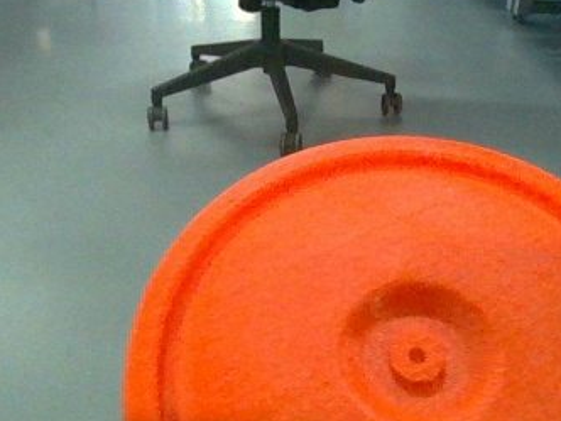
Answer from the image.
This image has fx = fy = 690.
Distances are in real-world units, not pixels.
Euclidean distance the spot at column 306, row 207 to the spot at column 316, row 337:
0.5 inches
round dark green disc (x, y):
not in view
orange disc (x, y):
column 426, row 384
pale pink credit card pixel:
pale pink credit card not visible
